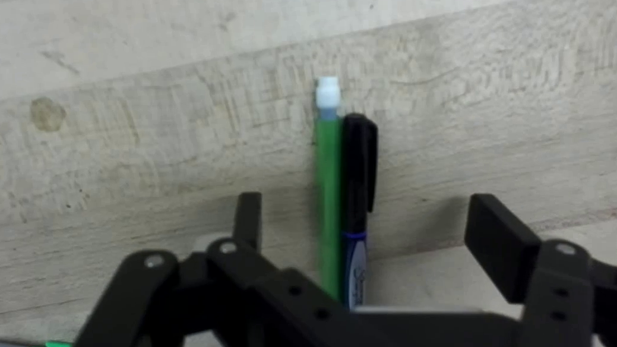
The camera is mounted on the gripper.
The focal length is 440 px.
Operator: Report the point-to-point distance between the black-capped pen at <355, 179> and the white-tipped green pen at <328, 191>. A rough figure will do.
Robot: 11 mm
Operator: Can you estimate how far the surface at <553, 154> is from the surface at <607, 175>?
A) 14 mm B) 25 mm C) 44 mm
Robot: B
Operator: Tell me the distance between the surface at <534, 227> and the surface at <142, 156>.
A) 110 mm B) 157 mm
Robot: B
